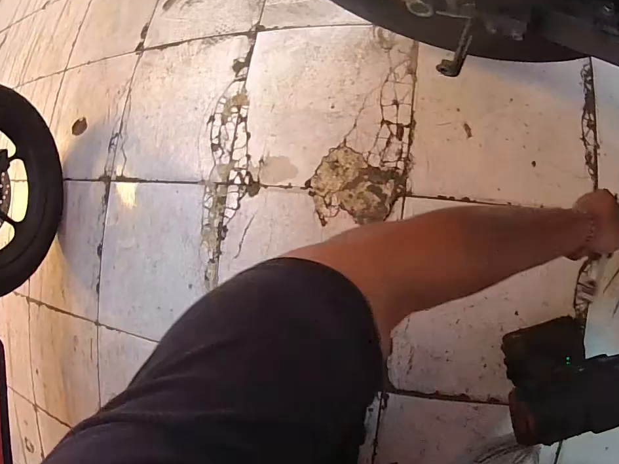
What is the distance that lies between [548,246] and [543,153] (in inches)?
11.46

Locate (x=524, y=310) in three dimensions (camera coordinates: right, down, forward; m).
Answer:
(0.314, 0.116, 0.526)

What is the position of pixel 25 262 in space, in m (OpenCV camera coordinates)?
(-0.646, 0.060, 0.746)

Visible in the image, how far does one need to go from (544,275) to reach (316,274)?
17.93 inches

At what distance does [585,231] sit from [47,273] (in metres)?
1.062

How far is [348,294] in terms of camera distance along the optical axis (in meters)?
0.218

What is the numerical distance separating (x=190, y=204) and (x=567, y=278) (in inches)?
25.10

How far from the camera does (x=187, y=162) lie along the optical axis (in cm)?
72.0

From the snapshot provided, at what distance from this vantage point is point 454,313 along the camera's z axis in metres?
0.555

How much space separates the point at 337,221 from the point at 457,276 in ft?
1.165

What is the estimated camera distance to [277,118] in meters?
0.669

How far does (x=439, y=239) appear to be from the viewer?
261mm

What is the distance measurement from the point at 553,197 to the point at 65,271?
99.2 cm

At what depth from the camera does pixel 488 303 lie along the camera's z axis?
0.543 metres

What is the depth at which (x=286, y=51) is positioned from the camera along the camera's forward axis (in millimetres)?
678

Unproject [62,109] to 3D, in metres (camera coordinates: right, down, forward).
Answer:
(-0.651, -0.315, 0.872)

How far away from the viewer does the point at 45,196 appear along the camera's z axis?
766mm

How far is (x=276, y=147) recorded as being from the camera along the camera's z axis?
66.5 centimetres
